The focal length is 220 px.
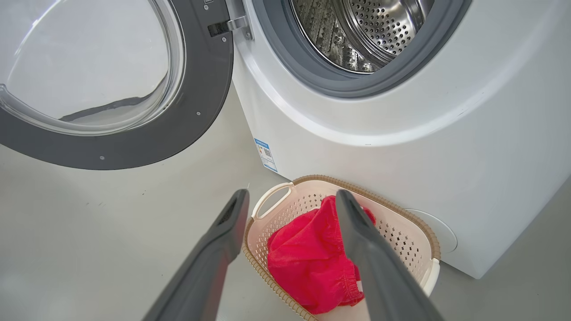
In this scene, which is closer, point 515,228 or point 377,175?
point 515,228

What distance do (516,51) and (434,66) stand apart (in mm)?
78

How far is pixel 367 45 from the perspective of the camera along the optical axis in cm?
64.8

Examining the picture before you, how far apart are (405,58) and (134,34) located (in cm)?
42.6

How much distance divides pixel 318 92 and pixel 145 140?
0.369 m

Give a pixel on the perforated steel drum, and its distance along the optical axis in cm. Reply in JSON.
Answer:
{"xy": [370, 31], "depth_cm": 63.4}

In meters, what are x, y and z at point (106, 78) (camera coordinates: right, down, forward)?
(-0.314, -0.177, 0.379)

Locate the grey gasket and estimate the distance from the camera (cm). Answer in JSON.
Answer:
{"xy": [312, 75], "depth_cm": 40.7}

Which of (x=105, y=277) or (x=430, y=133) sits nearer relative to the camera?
(x=430, y=133)

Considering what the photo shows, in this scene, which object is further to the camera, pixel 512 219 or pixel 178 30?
pixel 178 30

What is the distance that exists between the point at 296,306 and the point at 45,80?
53.2 cm

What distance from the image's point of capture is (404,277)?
2.49 inches

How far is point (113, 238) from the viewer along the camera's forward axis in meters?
0.710

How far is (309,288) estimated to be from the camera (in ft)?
1.222

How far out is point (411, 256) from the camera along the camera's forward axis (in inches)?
15.02

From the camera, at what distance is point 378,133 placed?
14.44 inches

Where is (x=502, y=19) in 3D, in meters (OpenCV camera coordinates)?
(0.207, -0.151, 0.192)

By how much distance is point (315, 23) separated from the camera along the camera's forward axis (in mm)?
619

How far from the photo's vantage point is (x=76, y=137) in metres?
0.401
